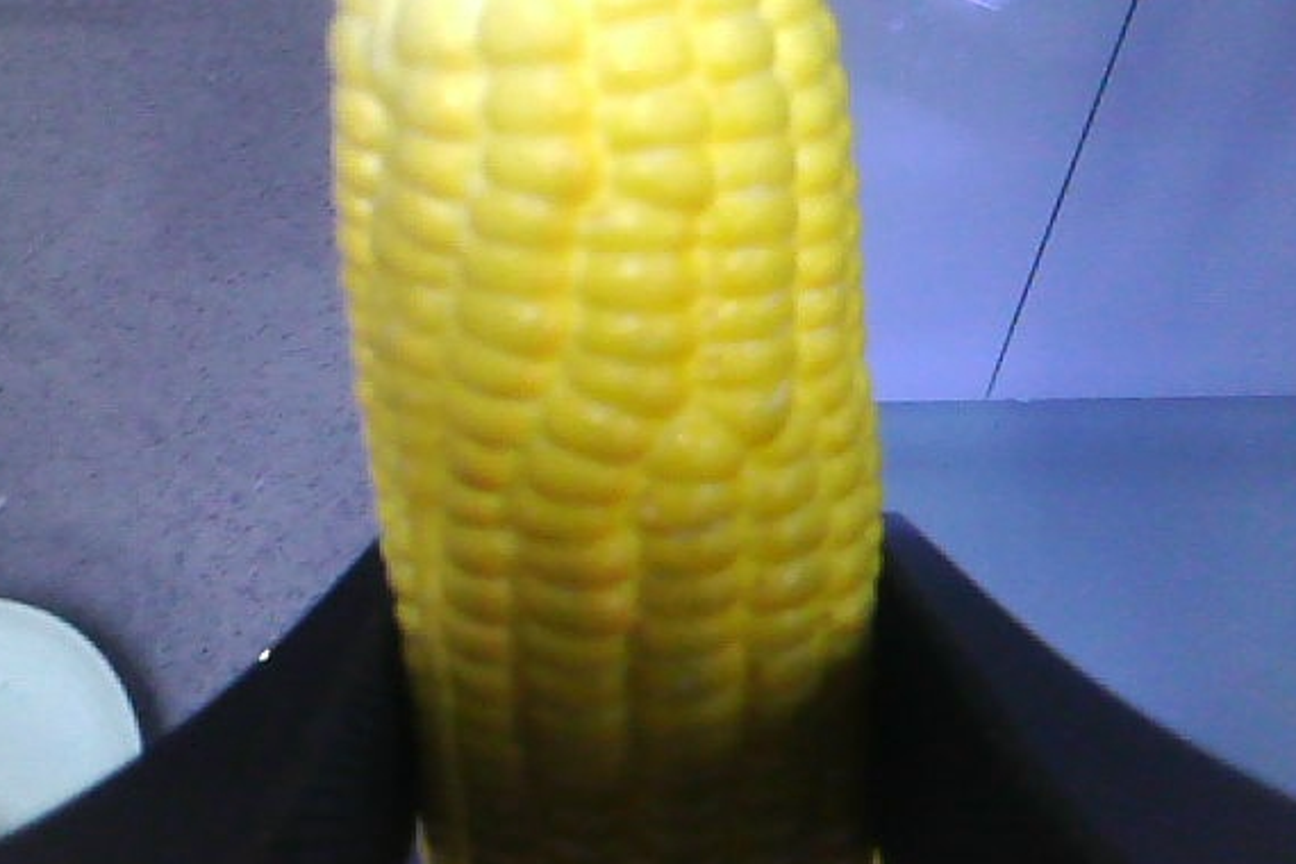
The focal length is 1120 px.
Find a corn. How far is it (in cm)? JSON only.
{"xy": [596, 178], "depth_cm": 8.0}
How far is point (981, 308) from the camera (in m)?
1.066
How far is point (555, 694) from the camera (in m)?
0.092
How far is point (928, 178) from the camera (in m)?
0.888
